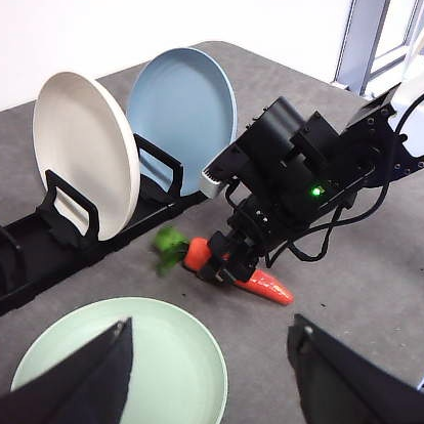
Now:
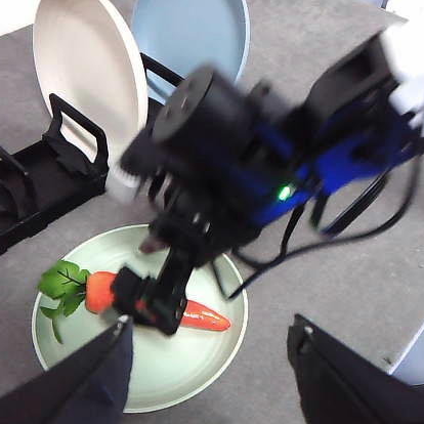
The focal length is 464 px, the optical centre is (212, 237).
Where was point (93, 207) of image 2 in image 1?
[81, 279]
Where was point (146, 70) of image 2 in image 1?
[140, 149]
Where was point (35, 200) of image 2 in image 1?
[25, 272]
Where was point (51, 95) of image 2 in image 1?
[47, 171]
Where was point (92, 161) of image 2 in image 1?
[83, 234]
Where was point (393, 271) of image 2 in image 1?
[375, 350]
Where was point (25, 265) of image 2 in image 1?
[9, 338]
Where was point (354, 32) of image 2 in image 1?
[334, 117]
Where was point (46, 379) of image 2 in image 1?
on the gripper
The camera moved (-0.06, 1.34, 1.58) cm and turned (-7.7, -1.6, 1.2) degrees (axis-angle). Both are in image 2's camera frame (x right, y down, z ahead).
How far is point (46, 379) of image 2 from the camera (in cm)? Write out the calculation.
Same point in image 1: it moves with the camera, so can't triangulate
Depth: about 9.4 cm
